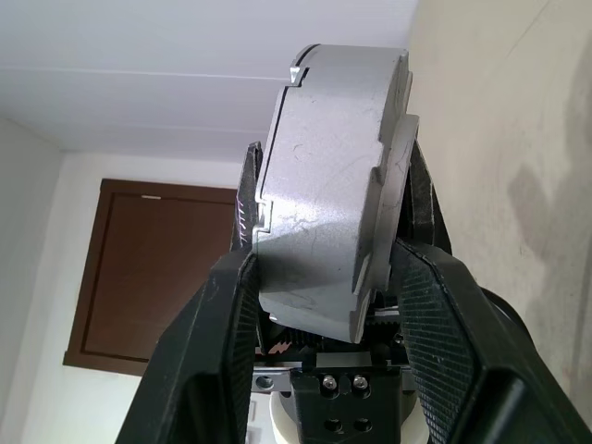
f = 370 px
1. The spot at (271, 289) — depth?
10.0 centimetres
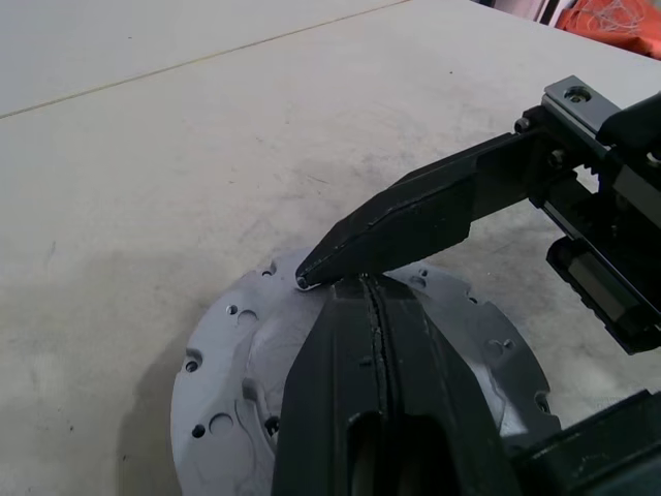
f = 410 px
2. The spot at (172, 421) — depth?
8.7 centimetres
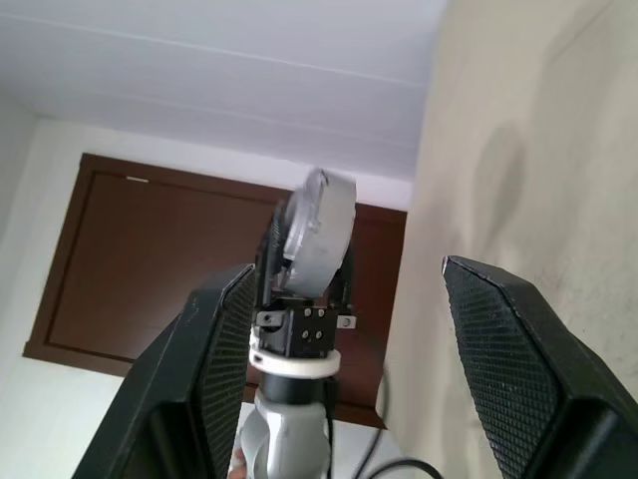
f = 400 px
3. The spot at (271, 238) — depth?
25.0 centimetres
